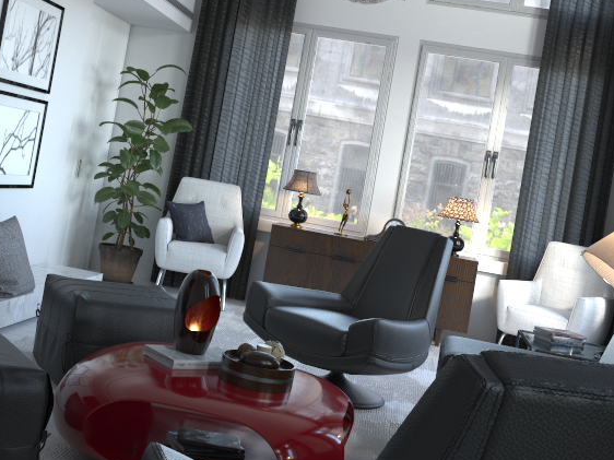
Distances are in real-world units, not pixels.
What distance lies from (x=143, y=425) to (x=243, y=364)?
617 mm

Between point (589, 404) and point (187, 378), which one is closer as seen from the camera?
point (589, 404)

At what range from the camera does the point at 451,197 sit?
262 inches

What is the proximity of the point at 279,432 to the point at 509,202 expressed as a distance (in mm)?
4473

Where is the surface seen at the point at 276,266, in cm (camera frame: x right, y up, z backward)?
(-21, -24, -669)

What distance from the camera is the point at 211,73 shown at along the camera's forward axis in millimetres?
7033

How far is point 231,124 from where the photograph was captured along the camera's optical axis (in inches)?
277

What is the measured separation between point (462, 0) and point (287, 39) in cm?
129

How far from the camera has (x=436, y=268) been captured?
4719 millimetres

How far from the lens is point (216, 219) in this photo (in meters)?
6.92

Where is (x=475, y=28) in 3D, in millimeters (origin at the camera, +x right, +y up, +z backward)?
(1215, 1447, -6963)

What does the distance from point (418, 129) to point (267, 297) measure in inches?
112

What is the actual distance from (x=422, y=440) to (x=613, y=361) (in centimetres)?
259

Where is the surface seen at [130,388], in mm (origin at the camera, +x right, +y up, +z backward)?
(-532, -475, -2948)

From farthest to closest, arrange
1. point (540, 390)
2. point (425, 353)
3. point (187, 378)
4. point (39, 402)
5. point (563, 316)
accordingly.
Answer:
1. point (563, 316)
2. point (425, 353)
3. point (187, 378)
4. point (39, 402)
5. point (540, 390)

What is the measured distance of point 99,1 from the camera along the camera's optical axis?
6237 millimetres

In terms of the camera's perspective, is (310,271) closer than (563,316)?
No

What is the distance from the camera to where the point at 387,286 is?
15.9ft

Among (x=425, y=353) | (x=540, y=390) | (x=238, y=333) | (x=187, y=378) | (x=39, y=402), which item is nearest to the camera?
(x=540, y=390)

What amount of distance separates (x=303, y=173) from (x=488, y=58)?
1590 millimetres

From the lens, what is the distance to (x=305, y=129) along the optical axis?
715 centimetres

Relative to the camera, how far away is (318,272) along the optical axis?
6.67 m

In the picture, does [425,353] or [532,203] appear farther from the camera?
[532,203]
